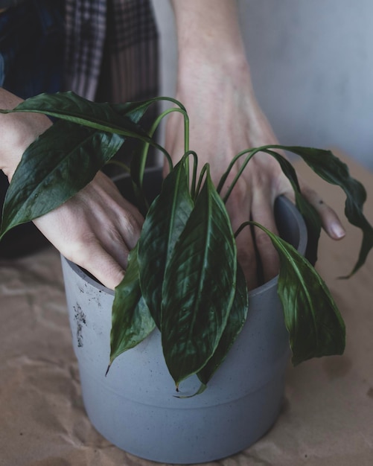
* **the pot rim overall length (metres):** 0.185
* **line length the green leaf at (198, 286) to the round planter at (151, 385) (metres):** 0.117
* **width of the round planter (metres):** 0.174
* **the green leaf at (198, 286) width (metres):** 0.052
